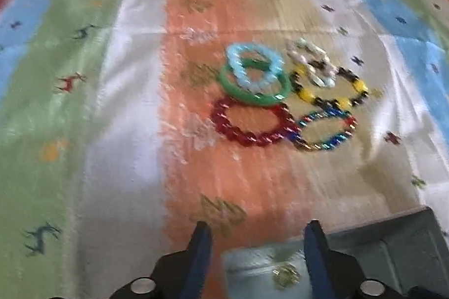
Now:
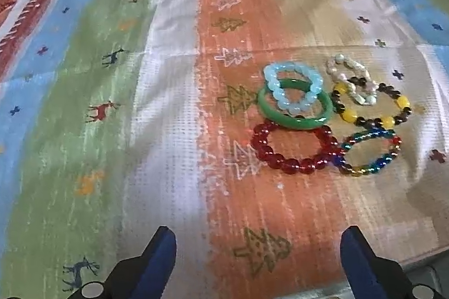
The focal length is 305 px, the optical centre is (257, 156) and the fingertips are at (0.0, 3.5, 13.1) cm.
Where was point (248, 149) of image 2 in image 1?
[207, 122]
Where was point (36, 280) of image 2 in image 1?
[0, 246]
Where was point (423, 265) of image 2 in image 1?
[375, 238]
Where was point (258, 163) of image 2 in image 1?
[216, 135]
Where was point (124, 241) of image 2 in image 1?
[85, 205]
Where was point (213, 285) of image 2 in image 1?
[169, 249]
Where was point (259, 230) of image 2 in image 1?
[214, 197]
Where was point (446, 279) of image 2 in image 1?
[398, 254]
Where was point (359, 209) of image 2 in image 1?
[312, 182]
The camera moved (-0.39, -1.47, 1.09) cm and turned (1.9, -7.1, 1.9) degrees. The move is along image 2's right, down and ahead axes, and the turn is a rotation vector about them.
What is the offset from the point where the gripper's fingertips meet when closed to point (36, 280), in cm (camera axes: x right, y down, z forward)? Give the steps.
Same point in image 1: (0, 246)
Lens distortion: too large to triangulate
Depth ≈ 18.0 cm
Right of the camera ≈ -17.6 cm
Down from the camera ≈ 9.9 cm
Offset = (right, down, depth) - fingertips = (-17.6, 9.9, 18.0) - (0.0, 3.5, 13.1) = (-17.6, 6.4, 4.9) cm
Would the fingertips close on that exact spot? no
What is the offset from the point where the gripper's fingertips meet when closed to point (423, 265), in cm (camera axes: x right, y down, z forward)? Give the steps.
Same point in image 1: (375, 238)
Lens distortion: too large to triangulate
Depth ≈ 14.2 cm
Right of the camera ≈ 9.1 cm
Down from the camera ≈ 6.0 cm
Offset = (right, down, depth) - fingertips = (9.1, 6.0, 14.2) - (0.0, 3.5, 13.1) = (9.1, 2.5, 1.1) cm
Would the fingertips close on that exact spot? no
